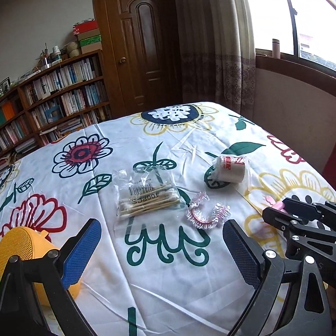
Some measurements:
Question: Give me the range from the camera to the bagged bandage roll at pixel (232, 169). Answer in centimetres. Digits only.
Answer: 20.3

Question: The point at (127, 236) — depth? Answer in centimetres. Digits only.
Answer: 17.1

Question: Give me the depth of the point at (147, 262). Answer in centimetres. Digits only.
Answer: 14.6

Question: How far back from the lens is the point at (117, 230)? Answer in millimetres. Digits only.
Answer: 177

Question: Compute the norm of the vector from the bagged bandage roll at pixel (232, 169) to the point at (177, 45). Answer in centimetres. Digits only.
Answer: 174.4

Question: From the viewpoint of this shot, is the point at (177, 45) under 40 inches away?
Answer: no

